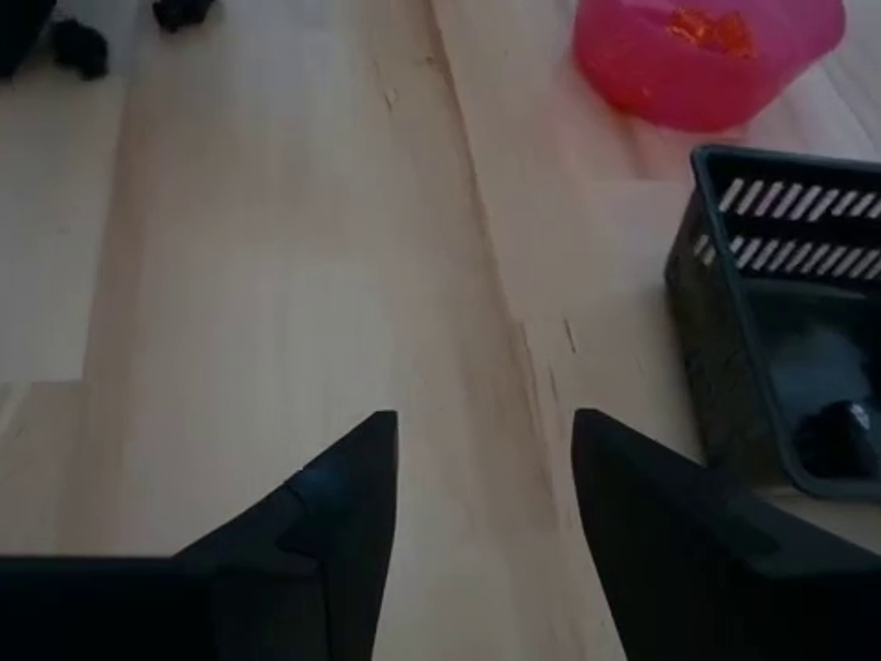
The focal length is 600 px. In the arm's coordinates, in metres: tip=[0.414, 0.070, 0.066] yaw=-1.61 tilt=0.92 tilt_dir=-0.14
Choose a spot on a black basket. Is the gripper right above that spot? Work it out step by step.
Black basket: at (837, 267)
Going straight down, the gripper lands at: (431, 532)
Offset right in the picture ≈ 0.156 m
Offset up in the picture ≈ 0.099 m
Picture right, in the arm's axes = (cos(yaw), sin(yaw)) = (cos(-1.61), sin(-1.61)) = (-0.039, -0.999)
Picture up, in the arm's axes = (-sin(yaw), cos(yaw)) = (0.999, -0.039)
Move = offset right × picture right + offset up × picture up = 0.156 × (-0.039, -0.999) + 0.099 × (0.999, -0.039) = (0.093, -0.160) m
Goal = tip + move = (0.414, 0.070) + (0.093, -0.160) = (0.507, -0.090) m
Distance to move = √(0.093² + (-0.160)²) = 0.185 m
Lined up (within 0.02 m)? 0.185 ≥ 0.02, so no
